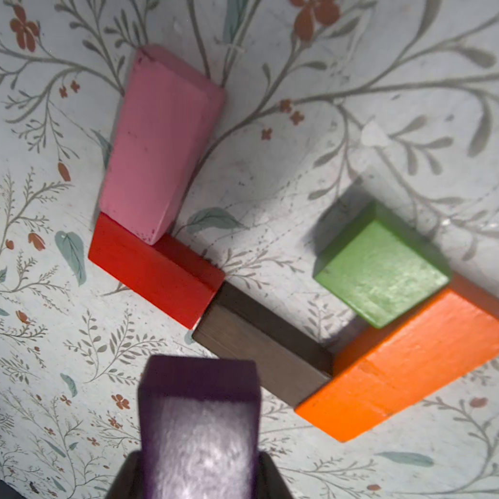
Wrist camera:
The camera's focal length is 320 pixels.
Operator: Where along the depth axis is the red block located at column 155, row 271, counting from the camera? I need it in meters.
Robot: 0.147 m
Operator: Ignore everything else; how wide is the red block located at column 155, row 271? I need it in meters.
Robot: 0.031 m
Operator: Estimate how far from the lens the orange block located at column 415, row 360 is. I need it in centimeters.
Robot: 12.3 cm
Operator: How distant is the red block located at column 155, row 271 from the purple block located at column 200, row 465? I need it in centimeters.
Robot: 8.6 cm
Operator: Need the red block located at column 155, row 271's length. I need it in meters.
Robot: 0.060 m
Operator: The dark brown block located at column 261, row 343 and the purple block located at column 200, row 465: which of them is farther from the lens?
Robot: The dark brown block
